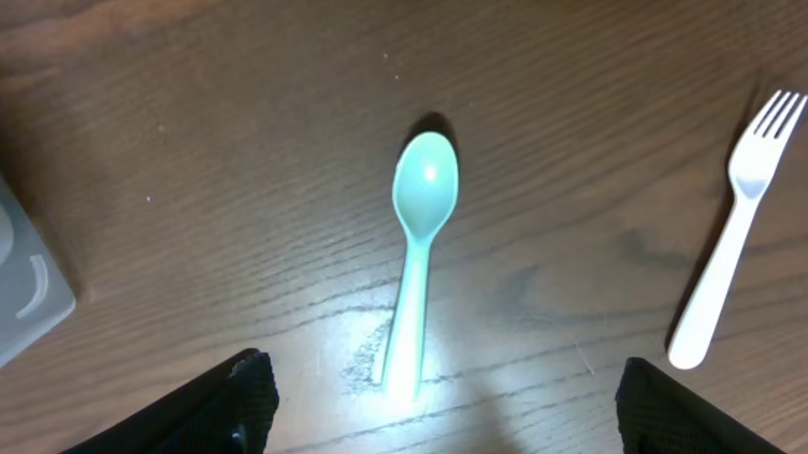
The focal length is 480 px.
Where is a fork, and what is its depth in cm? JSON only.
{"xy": [758, 152], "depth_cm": 24.4}
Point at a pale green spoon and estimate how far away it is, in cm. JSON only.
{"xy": [425, 185], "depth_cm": 23.9}
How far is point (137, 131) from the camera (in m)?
0.238
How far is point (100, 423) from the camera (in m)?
0.280
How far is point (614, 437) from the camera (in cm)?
29.4
